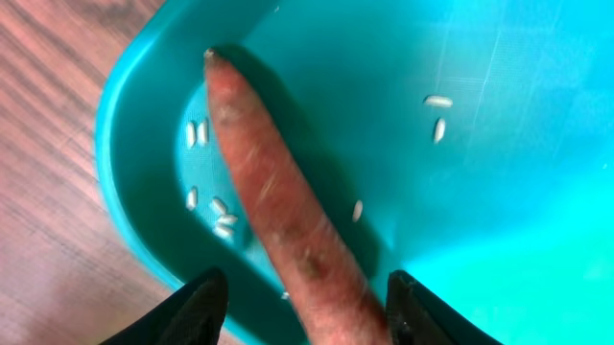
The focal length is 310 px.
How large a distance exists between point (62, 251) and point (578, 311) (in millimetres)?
193

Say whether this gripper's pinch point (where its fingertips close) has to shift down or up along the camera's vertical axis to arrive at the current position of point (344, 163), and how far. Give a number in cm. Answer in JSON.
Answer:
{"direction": "up", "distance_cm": 3.7}

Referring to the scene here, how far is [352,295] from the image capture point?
0.280 ft

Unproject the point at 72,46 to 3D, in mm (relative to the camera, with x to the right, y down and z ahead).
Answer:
(-64, -35, 84)

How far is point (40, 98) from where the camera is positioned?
0.089 metres

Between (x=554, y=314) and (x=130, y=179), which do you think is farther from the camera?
(x=554, y=314)

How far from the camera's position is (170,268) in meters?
0.097

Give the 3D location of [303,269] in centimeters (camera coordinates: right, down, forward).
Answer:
(-0.1, 2.6, 8.3)

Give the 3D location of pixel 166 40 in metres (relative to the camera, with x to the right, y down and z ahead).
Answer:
(-0.032, -0.030, 0.071)

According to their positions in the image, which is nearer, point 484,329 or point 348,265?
point 348,265

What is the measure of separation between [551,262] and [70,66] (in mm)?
165

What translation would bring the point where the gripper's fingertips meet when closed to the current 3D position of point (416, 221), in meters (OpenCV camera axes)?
(0.037, -0.018, 0.008)

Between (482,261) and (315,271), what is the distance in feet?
0.212

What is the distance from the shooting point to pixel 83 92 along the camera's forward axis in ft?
0.290

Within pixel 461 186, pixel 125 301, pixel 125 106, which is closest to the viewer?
pixel 125 106

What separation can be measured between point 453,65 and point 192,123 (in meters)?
0.075

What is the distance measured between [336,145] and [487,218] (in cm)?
5.7

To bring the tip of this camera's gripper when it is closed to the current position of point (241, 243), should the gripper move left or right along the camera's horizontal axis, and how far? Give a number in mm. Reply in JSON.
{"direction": "left", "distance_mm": 22}

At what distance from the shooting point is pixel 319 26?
0.264 ft

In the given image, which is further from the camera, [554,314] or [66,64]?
[554,314]

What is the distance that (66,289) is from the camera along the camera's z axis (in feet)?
0.393

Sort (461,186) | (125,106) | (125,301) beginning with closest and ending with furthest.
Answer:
(125,106) < (461,186) < (125,301)

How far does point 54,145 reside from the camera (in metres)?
0.095

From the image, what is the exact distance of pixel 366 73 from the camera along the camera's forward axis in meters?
0.085

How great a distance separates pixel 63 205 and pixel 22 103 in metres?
0.034

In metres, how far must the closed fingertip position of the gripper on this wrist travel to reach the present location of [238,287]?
0.026

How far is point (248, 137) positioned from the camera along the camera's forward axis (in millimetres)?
80
